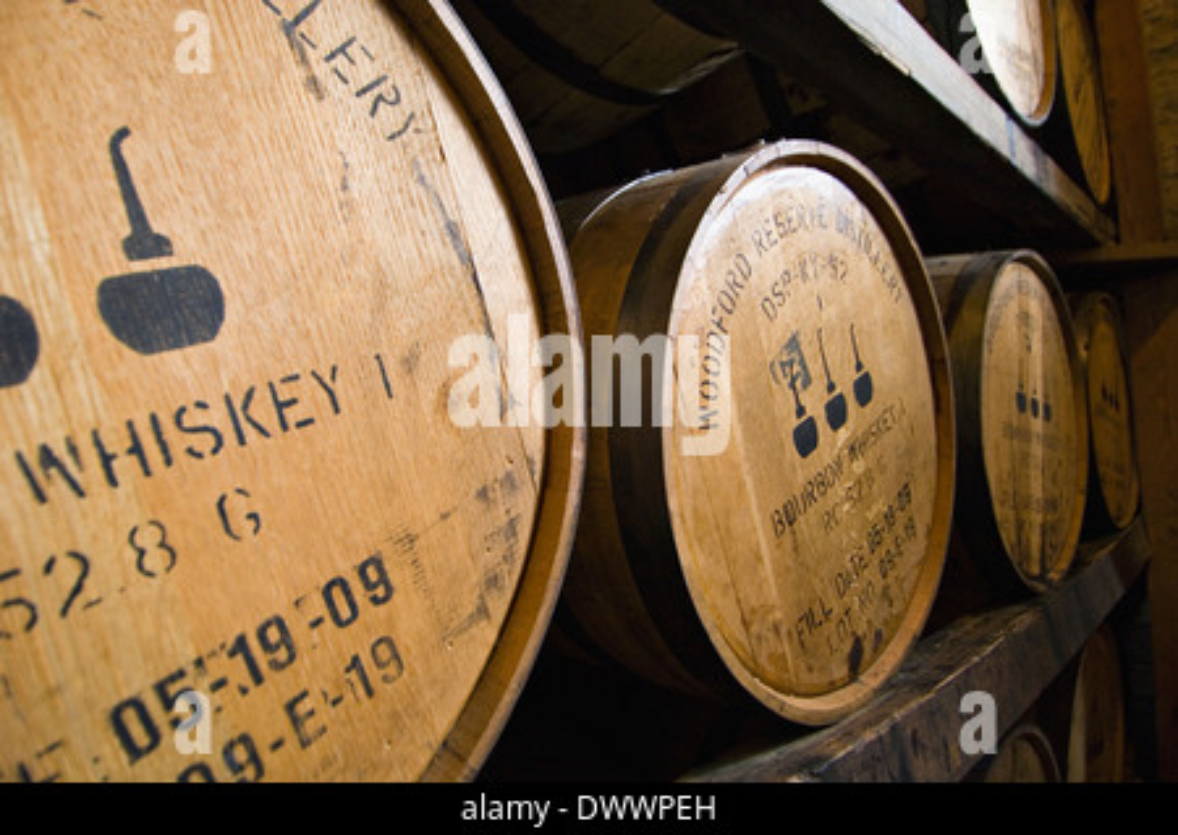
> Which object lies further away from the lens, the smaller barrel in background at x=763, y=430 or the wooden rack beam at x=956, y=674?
the wooden rack beam
